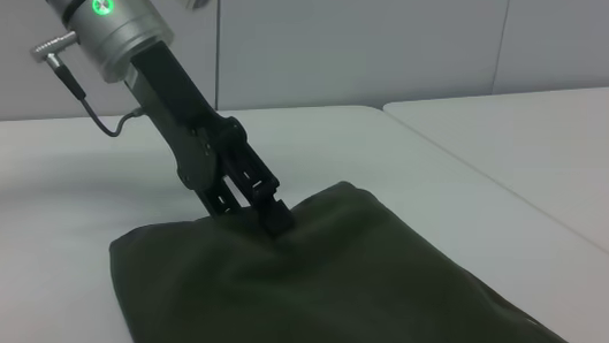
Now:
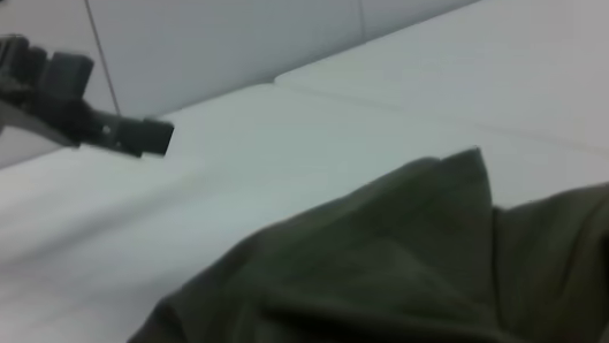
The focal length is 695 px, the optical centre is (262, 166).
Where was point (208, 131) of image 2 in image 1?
[298, 147]
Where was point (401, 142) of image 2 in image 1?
[497, 234]
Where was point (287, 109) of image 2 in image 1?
[385, 149]
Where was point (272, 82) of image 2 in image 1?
[380, 107]
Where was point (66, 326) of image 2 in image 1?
[89, 329]
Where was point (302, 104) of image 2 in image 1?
[403, 148]
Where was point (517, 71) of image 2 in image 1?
out of view
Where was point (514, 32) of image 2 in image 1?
out of view
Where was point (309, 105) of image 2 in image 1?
[410, 152]
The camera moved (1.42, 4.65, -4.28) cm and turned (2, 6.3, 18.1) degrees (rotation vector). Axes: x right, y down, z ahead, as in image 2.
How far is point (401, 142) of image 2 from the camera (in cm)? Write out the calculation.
Same point in image 1: (497, 234)
Lens distortion: small
Without the rotation = (497, 234) rotated by (-2, -6.3, -18.1) degrees = (429, 193)
Parallax in y = 193 - 142 = 51 px
Pixels from centre = 193 - 166 = 27 px
Depth = (focal length * move down - pixels from centre * move ahead) / parallax = (695 * 4.65 - 27 * (-4.28)) / 51 = (3231.75 - (-115.56)) / 51 = 3347.31 / 51 = 65.6 cm
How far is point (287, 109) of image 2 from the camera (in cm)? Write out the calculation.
Same point in image 1: (385, 149)
Lens distortion: small
Without the rotation = (385, 149) rotated by (-2, -6.3, -18.1) degrees = (301, 148)
Parallax in y = 148 - 109 = 39 px
Pixels from centre = 148 - 166 = -18 px
Depth = (focal length * move down - pixels from centre * move ahead) / parallax = (695 * 4.65 - (-18) * (-4.28)) / 39 = (3231.75 - 77.04) / 39 = 3154.71 / 39 = 80.9 cm
